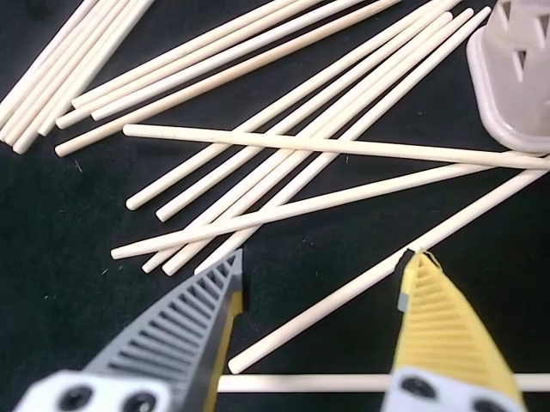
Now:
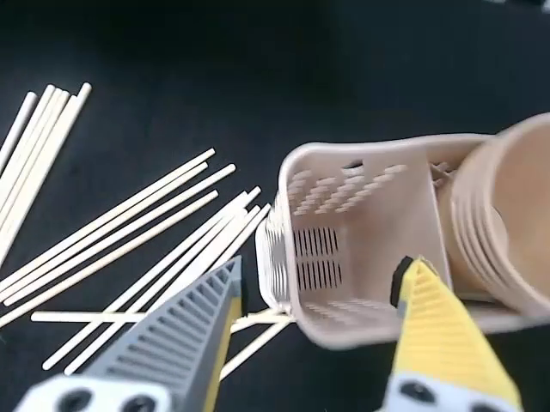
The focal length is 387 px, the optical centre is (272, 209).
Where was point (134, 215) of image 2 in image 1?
[280, 20]
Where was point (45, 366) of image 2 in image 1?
[129, 205]
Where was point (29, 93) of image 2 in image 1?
out of view
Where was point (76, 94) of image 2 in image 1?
out of view
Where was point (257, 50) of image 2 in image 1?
out of view
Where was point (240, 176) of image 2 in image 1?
out of view
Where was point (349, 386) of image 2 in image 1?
out of view
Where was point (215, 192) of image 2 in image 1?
out of view
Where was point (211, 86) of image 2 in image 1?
out of view
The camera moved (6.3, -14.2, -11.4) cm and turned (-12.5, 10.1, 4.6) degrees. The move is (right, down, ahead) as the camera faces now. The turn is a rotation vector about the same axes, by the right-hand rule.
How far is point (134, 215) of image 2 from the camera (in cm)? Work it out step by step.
Same point in image 1: (280, 20)
Lens distortion: small
With the camera's turn undone = (280, 20) rotated by (12.5, -10.1, -4.6) degrees = (185, -101)
Shift in y = -101 - 215 = -316 px
Pixels from centre = -101 - 209 = -310 px
Depth = (focal length · move down - pixels from centre · move ahead) / shift = (387 · (-14.2) - (-310) · (-11.4)) / (-316) = (-5495.4 - 3534) / (-316) = -9029.4 / (-316) = 28.6 cm
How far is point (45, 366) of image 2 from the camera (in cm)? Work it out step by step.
Same point in image 1: (129, 205)
Lens distortion: small
With the camera's turn undone = (129, 205) rotated by (12.5, -10.1, -4.6) degrees = (37, 131)
Shift in y = 131 - 366 = -235 px
Pixels from centre = 131 - 209 = -78 px
Depth = (focal length · move down - pixels from centre · move ahead) / shift = (387 · (-14.2) - (-78) · (-11.4)) / (-235) = (-5495.4 - 889.2) / (-235) = -6384.6 / (-235) = 27.2 cm
